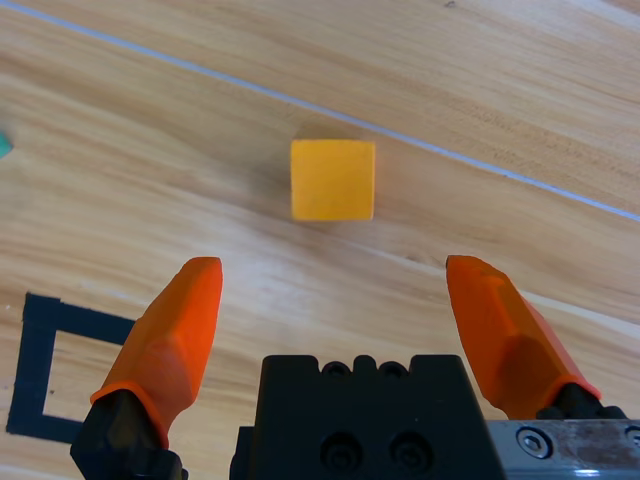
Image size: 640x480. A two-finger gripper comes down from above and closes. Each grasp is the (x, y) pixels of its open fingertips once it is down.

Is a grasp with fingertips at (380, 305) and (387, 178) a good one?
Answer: No

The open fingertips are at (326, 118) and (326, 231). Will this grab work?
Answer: Yes

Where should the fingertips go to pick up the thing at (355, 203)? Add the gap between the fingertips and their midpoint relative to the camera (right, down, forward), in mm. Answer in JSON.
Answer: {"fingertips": [[272, 176], [383, 176]], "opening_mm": 62, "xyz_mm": [5, -39, 217]}

